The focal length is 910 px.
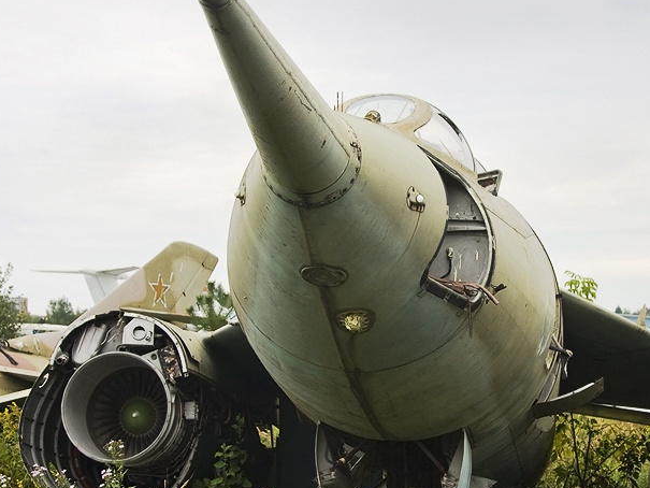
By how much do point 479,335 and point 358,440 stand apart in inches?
53.7

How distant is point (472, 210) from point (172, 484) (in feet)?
11.0

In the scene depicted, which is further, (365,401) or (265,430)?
(265,430)

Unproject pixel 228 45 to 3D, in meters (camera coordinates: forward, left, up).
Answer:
(3.05, 0.32, 0.65)

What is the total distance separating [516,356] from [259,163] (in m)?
1.76

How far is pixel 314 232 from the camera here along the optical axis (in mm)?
3615

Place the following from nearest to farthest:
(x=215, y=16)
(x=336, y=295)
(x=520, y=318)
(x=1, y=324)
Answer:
(x=215, y=16) → (x=336, y=295) → (x=520, y=318) → (x=1, y=324)

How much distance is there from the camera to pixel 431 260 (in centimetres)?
407

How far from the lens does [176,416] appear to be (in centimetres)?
639

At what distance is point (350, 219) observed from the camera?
142 inches

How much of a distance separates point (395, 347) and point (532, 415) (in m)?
1.64

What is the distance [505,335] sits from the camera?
14.7 ft

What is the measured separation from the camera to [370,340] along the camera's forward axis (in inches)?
157

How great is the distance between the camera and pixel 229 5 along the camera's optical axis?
116 inches

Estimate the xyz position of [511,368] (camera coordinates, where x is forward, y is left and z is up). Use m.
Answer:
(4.64, -0.96, -0.64)

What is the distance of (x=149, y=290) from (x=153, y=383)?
593cm

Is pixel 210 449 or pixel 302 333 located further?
pixel 210 449

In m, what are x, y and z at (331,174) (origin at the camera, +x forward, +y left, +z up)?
(3.51, -0.03, 0.27)

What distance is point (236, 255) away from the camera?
4050 millimetres

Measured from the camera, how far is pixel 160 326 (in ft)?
21.6

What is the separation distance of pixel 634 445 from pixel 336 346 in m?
4.53

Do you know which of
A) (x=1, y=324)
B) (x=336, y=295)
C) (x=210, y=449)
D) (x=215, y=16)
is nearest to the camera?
(x=215, y=16)
